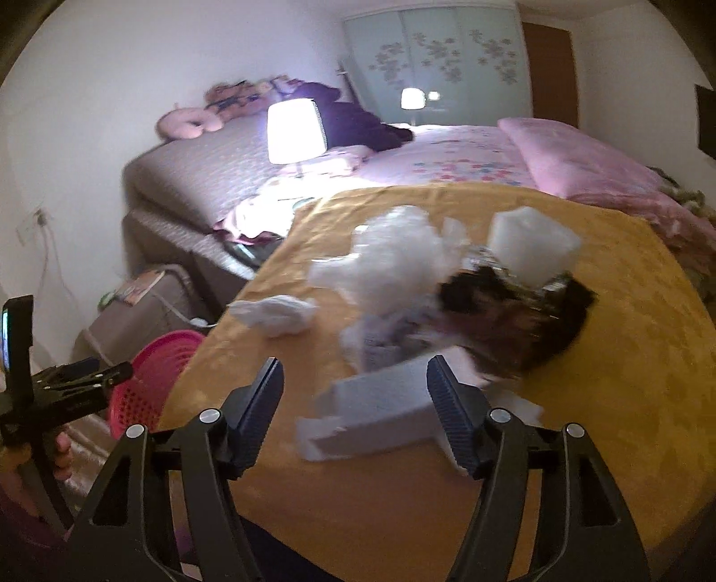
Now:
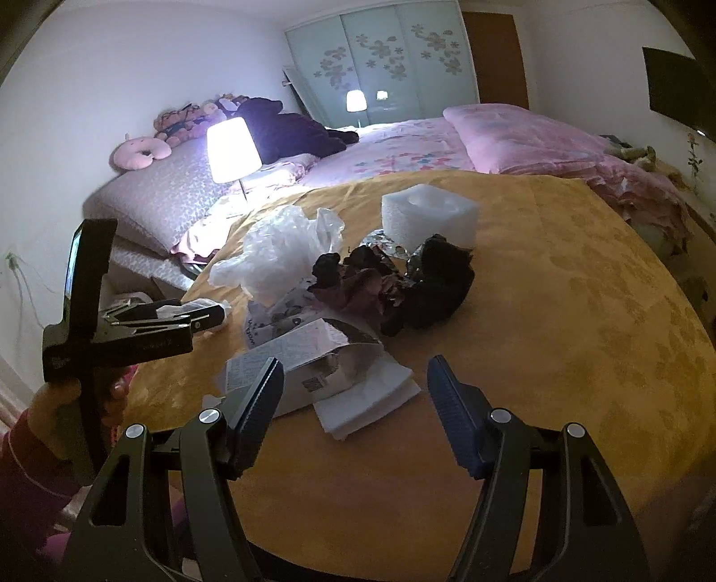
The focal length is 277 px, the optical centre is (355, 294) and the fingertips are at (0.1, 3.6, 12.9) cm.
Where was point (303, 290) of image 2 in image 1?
[425, 308]
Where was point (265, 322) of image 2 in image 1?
[386, 340]
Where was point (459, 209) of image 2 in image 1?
[571, 243]
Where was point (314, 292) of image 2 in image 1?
[449, 314]
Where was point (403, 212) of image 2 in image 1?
[520, 236]
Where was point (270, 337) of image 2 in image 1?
[396, 360]
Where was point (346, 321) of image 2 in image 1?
[479, 350]
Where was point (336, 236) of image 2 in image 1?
[452, 250]
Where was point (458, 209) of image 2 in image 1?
[570, 243]
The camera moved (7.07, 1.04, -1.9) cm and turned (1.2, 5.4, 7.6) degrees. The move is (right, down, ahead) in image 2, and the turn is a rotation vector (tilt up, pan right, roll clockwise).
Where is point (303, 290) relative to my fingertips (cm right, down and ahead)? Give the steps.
In image 1: (425, 308)
Lens distortion: small
With the camera's turn undone = (425, 308) rotated by (-1.2, -5.4, -7.6) degrees = (400, 306)
Shift in x = 400 - 303 = 97 px
Pixels from centre = 400 - 355 = 45 px
Depth = (focal length * move right - pixels from centre * move ahead) / shift = (277 * 7.07 - 45 * (-1.9)) / 97 = (1958.39 - (-85.5)) / 97 = 2043.89 / 97 = 21.1 cm
Right of the camera = (x - centre x) * depth / focal length = (303 - 355) * 21.1 / 277 = -4.0 cm
Down from the camera = (y - centre y) * depth / focal length = (290 - 294) * 21.1 / 277 = -0.3 cm
Offset = (right, down, depth) - fingertips = (-4.0, -0.3, 21.1) - (0.1, 3.6, 12.9) = (-4.1, -3.9, 8.2) cm
Would the fingertips close on that exact spot? no
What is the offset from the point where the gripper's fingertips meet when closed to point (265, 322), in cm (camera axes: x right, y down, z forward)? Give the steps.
In image 1: (386, 340)
Lens distortion: small
With the camera's turn undone = (386, 340) rotated by (-1.2, -5.4, -7.6) degrees = (366, 343)
Shift in x = 366 - 265 = 101 px
Pixels from centre = 366 - 355 = 11 px
Depth = (focal length * move right - pixels from centre * move ahead) / shift = (277 * 7.07 - 11 * (-1.9)) / 101 = (1958.39 - (-20.9)) / 101 = 1979.29 / 101 = 19.6 cm
Right of the camera ~ -6.7 cm
Down from the camera ~ 2.0 cm
Offset = (right, down, depth) - fingertips = (-6.7, 2.0, 19.6) - (0.1, 3.6, 12.9) = (-6.8, -1.6, 6.7) cm
Would the fingertips close on that exact spot? no
